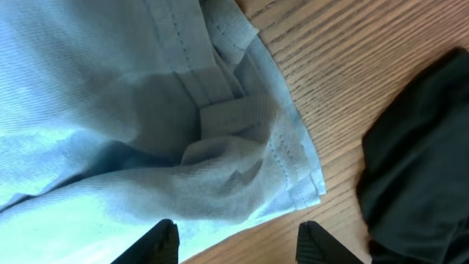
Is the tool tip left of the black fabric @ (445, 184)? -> yep
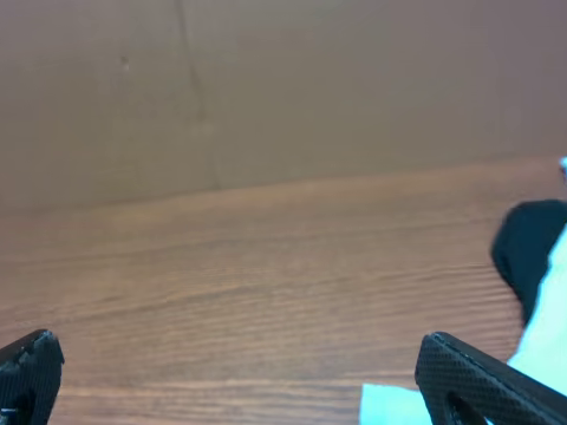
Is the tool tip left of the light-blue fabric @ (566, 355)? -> yep
